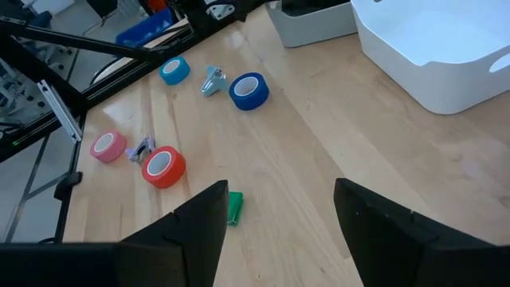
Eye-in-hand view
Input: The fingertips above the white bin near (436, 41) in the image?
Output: no
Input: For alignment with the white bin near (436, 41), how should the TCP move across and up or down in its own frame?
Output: 0.230 metres to the right; 0.066 metres up
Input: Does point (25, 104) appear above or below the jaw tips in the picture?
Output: above
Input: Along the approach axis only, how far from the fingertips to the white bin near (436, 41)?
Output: 0.275 metres
